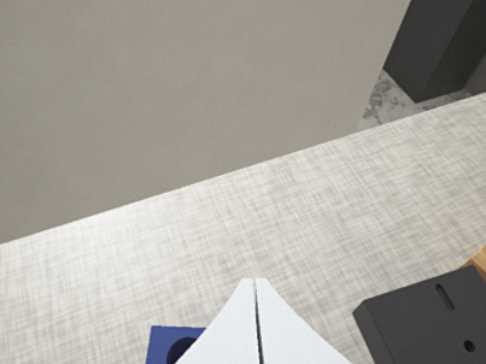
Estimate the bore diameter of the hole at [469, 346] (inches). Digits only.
0.3
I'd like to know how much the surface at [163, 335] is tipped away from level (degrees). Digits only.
0
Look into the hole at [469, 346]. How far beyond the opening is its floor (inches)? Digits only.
0.4
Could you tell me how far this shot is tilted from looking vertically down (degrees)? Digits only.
33
